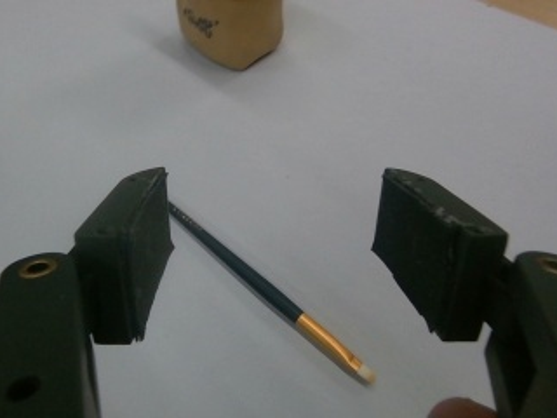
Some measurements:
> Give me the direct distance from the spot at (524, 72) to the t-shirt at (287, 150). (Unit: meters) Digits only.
No t-shirt in this image.
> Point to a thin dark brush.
(268, 291)
